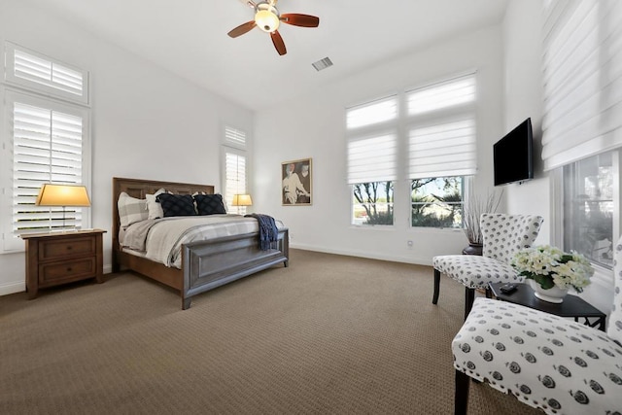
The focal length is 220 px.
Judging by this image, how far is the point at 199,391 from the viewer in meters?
1.19

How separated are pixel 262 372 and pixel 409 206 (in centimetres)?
319

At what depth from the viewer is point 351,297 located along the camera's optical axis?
2369 millimetres

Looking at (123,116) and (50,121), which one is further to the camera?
(123,116)

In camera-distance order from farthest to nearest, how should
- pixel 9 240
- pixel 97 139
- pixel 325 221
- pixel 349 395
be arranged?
pixel 325 221 → pixel 97 139 → pixel 9 240 → pixel 349 395

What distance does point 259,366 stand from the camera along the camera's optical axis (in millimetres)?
1370

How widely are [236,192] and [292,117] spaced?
213cm

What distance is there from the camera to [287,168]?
5.05 meters

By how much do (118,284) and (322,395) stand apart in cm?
290

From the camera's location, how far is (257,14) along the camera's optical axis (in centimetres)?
242

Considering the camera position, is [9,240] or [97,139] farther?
[97,139]

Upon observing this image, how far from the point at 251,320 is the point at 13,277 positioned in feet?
9.47

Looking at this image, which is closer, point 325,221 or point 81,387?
point 81,387

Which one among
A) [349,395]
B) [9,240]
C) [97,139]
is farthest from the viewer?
[97,139]

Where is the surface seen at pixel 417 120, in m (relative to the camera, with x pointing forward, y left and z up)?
(3.57, -1.69, 1.39)

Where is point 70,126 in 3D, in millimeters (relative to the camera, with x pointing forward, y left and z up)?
(2869, 3082, 1033)

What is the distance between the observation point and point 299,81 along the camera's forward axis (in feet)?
14.1

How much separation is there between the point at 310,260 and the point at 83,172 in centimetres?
343

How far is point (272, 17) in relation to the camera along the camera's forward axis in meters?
2.42

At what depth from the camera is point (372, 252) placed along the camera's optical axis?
157 inches

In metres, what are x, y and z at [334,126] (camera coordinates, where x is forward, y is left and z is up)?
(4.41, -0.47, 1.59)

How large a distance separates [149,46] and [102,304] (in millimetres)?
3591

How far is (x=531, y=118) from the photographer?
2148 millimetres
